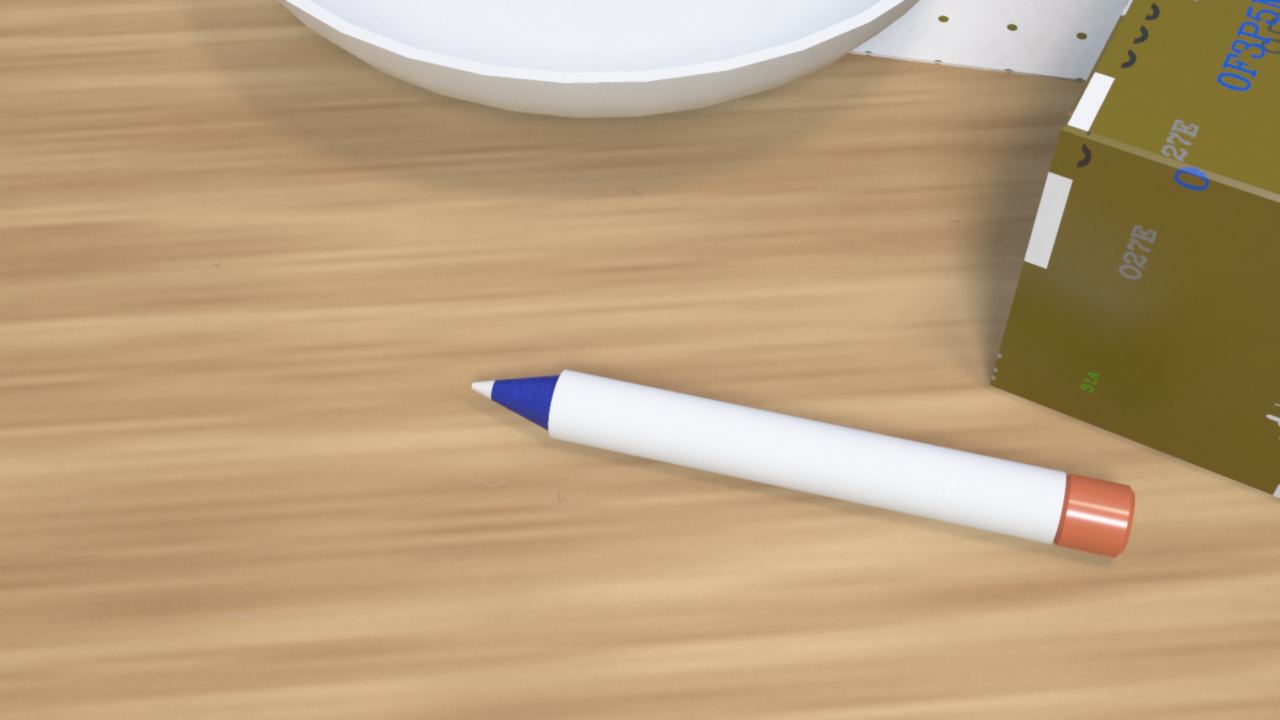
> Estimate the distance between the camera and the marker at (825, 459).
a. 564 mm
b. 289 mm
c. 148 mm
b
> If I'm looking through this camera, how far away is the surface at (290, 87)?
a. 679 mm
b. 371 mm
b
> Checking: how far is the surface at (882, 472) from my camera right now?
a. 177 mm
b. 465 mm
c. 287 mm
c
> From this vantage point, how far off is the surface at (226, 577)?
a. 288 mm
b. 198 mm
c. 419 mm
a
